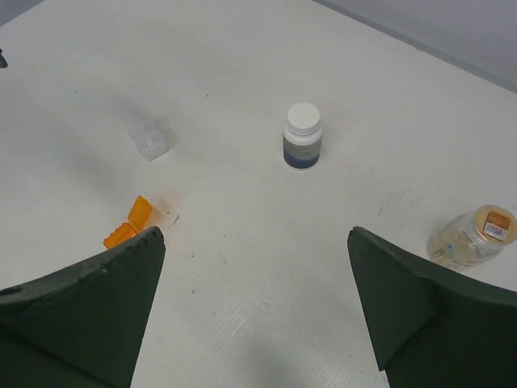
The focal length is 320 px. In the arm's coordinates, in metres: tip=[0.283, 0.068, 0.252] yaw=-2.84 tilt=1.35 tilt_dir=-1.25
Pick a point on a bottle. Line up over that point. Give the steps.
Bottle: pixel (302, 125)
Spot straight below the gripper: (275, 303)
Error right in the image: about 0.038 m
Error up in the image: about 0.183 m
Image right, in the arm's axes = (cos(yaw), sin(yaw)) = (cos(-2.84), sin(-2.84)) = (-0.955, -0.297)
Image up, in the arm's axes = (-sin(yaw), cos(yaw)) = (0.297, -0.955)
Move = error right * image right + error up * image up = 0.038 * (-0.955, -0.297) + 0.183 * (0.297, -0.955) = (0.018, -0.186) m
Target = tip + move = (0.283, 0.068) + (0.018, -0.186) = (0.301, -0.118) m
Distance to move = sqrt(0.018^2 + (-0.186)^2) = 0.187 m
Lined up already (within 0.02 m)? 0.187 >= 0.02, so no
